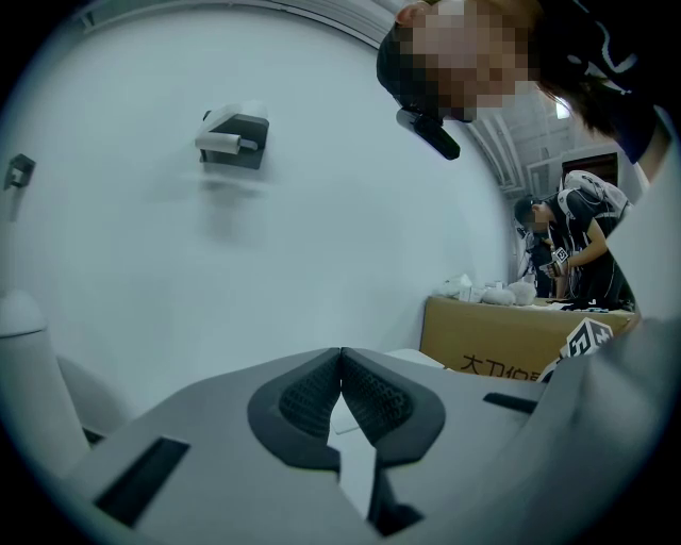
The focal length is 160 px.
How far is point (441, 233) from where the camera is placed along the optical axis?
0.749 metres

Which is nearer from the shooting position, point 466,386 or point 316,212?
point 466,386

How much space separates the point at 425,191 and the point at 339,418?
2.980ft

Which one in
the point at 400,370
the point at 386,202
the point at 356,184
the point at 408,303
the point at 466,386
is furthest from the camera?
the point at 408,303

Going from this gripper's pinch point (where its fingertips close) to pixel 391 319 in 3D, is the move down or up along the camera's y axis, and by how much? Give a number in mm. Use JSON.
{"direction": "down", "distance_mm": 140}

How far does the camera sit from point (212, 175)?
1.126 ft

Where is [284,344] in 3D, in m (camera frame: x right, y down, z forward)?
(-0.171, 0.219, 0.444)

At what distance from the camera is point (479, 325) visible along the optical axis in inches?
18.42

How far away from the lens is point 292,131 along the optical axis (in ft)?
1.409

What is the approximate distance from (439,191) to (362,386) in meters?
0.998

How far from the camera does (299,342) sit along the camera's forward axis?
1.521 feet

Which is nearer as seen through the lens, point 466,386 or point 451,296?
point 466,386

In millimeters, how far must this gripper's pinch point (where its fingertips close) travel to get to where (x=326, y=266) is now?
396

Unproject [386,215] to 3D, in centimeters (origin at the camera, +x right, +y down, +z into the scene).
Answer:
(17.5, -21.8, 59.2)

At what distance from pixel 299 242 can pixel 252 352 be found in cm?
35.4

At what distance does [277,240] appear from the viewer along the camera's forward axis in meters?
0.432

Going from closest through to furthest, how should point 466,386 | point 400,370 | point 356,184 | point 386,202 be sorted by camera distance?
point 466,386 → point 400,370 → point 356,184 → point 386,202

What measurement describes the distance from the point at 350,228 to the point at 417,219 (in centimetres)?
35.4

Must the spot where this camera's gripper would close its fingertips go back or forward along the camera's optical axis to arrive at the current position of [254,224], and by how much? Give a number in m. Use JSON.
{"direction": "forward", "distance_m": 0.295}

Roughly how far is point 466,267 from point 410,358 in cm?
80.4

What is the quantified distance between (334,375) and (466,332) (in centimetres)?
66.2

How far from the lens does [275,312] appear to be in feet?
1.421

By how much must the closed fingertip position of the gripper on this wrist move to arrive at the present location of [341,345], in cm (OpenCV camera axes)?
(-1.0, 20.1, 41.4)

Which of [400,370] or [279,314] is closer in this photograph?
[400,370]

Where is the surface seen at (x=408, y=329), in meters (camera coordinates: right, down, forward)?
(0.295, 0.257, 0.664)

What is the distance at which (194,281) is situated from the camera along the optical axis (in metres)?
0.339

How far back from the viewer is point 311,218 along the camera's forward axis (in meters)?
0.471
